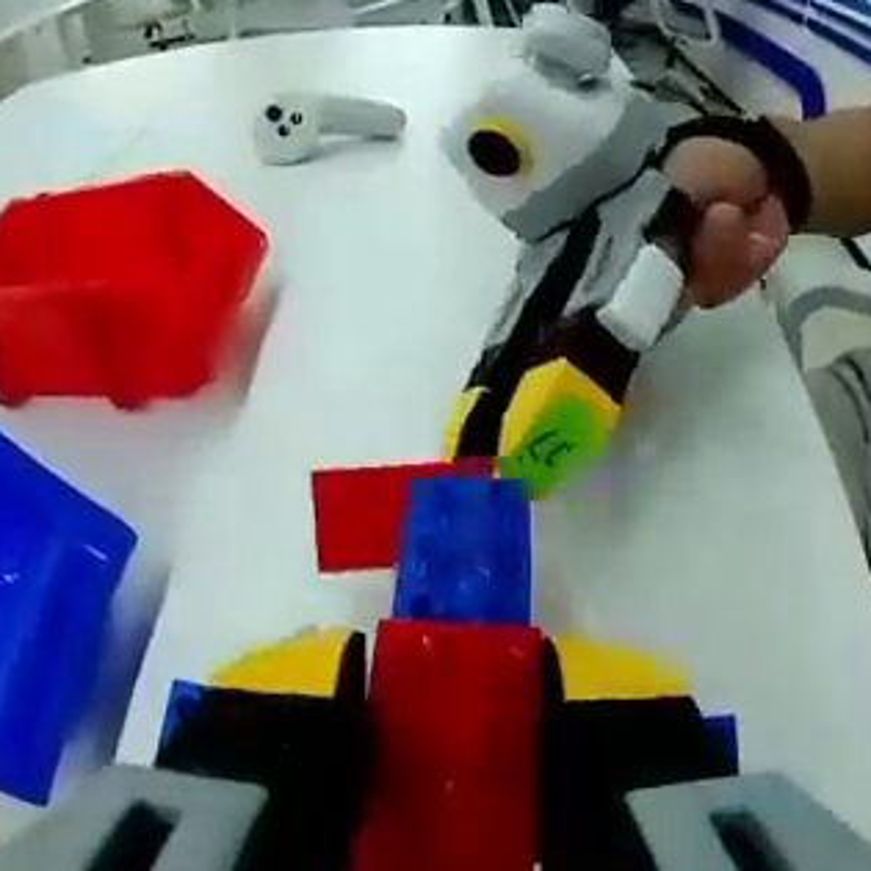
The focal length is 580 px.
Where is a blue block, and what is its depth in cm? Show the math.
Pixel: (463, 543)
Endpoints: (401, 547), (531, 552)
Span in the image = √((531 - 401)² + (552 - 547)²) = 130 px
Actual span ≈ 3.1 cm
Distance = focal length · actual span / span in the image = 580 · 3.1 / 130 = 13.8 cm
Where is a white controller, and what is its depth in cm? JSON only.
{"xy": [322, 123], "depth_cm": 45.6}
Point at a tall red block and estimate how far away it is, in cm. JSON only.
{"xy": [449, 778], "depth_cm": 8.3}
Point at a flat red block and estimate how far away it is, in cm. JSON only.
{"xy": [366, 512], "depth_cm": 17.5}
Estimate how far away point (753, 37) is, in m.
2.155
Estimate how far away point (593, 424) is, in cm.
16.5
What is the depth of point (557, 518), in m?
0.229
